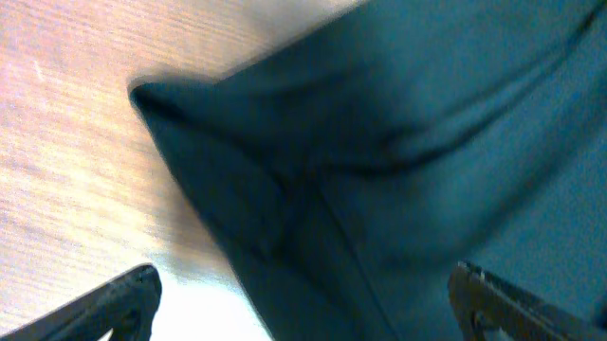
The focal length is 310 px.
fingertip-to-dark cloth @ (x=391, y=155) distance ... 113 mm
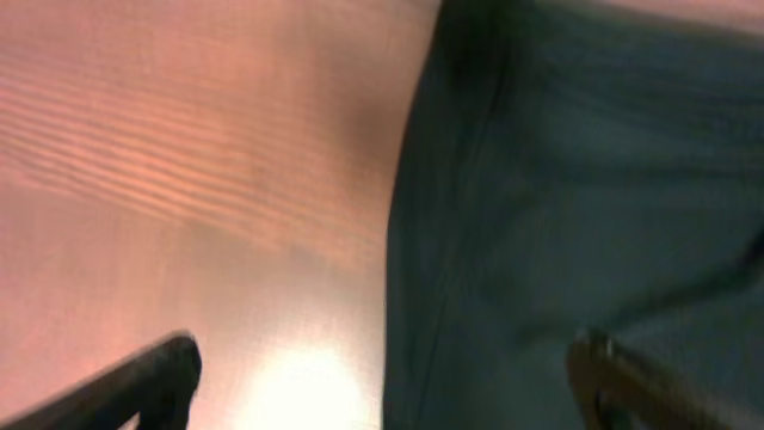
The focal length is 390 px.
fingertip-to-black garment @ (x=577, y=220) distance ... 248 mm
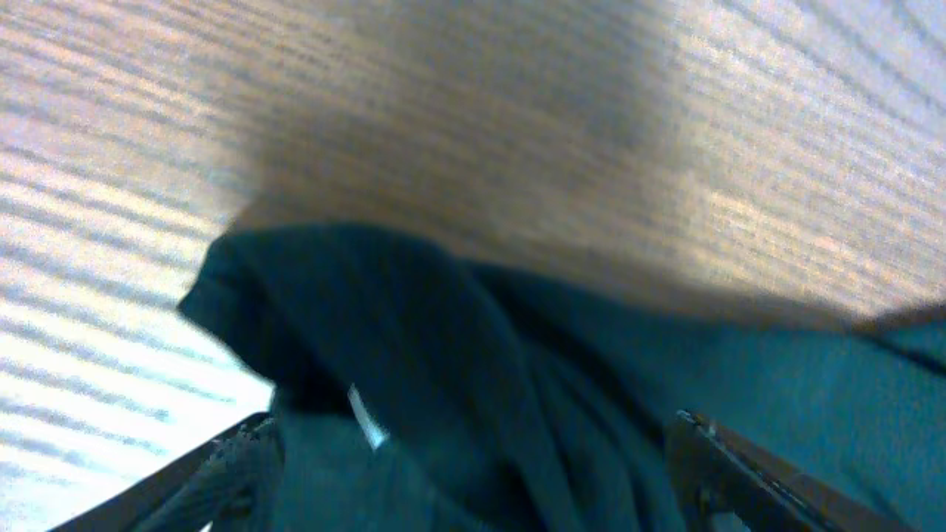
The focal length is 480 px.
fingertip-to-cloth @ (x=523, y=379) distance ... 47 mm
